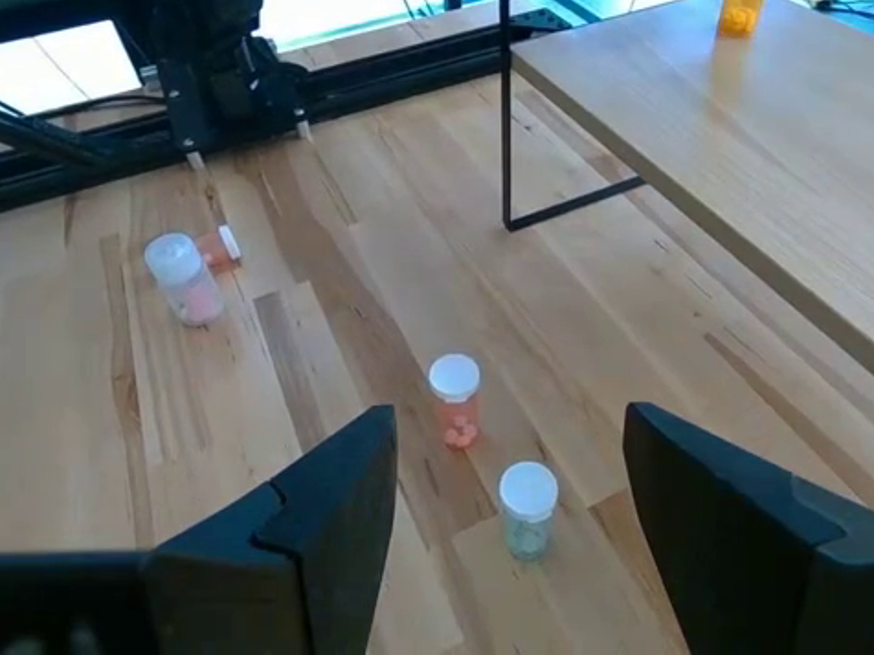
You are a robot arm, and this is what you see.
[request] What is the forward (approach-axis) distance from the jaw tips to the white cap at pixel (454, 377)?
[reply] 18.8 centimeters
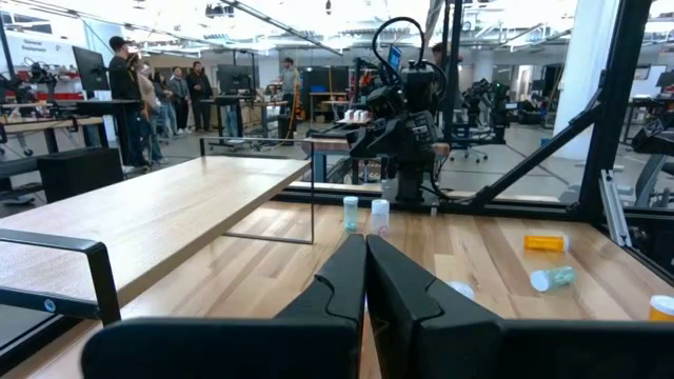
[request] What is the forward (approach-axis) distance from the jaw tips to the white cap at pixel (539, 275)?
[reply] 29.4 centimeters
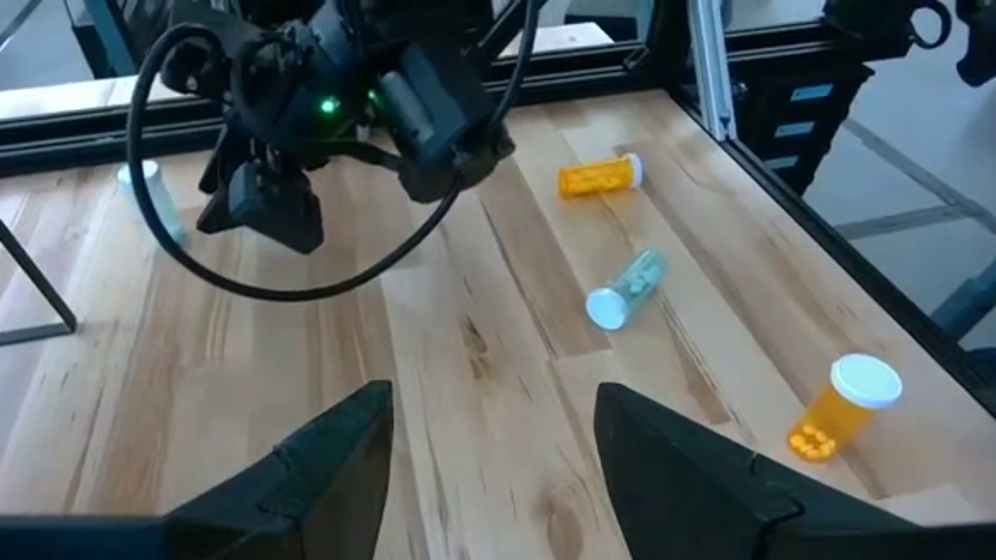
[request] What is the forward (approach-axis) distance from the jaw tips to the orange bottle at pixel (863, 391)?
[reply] 12.4 centimeters
